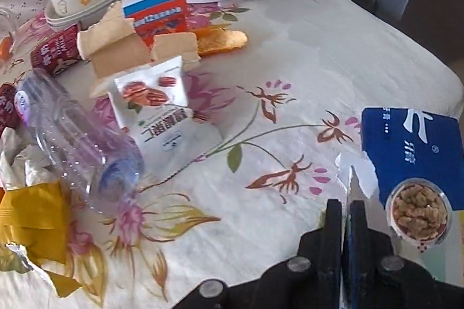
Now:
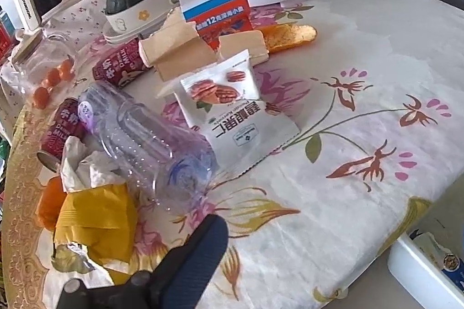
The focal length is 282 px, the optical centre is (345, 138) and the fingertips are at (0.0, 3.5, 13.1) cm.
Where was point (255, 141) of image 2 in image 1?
[181, 148]
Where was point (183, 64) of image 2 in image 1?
[118, 60]
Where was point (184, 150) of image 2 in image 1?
[115, 155]
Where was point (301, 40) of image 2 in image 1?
[231, 45]
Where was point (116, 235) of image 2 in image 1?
[52, 235]
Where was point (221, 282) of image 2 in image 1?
[150, 284]
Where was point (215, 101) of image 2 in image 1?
[145, 103]
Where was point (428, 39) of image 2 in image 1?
[356, 56]
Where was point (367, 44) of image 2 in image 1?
[296, 55]
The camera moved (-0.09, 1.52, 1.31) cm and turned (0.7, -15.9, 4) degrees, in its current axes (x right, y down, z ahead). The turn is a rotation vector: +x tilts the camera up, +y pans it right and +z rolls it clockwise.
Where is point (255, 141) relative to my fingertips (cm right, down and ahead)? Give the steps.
In image 1: (181, 148)
Lens distortion: too large to triangulate
Depth by eye ≈ 21.3 cm
Right of the camera ≈ -7.0 cm
Down from the camera ≈ 0.3 cm
Offset = (right, down, depth) - fingertips = (-7.0, 0.3, 21.3) - (0.0, 3.5, 13.1) = (-7.0, -3.2, 8.2) cm
Between the fingers? no
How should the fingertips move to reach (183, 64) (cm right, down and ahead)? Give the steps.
In image 1: (118, 60)
Lens distortion: too large to triangulate
Depth by eye ≈ 27.5 cm
Right of the camera ≈ -18.4 cm
Down from the camera ≈ -8.5 cm
Offset = (right, down, depth) - fingertips = (-18.4, -8.5, 27.5) - (0.0, 3.5, 13.1) = (-18.4, -12.0, 14.4) cm
Between the fingers? no
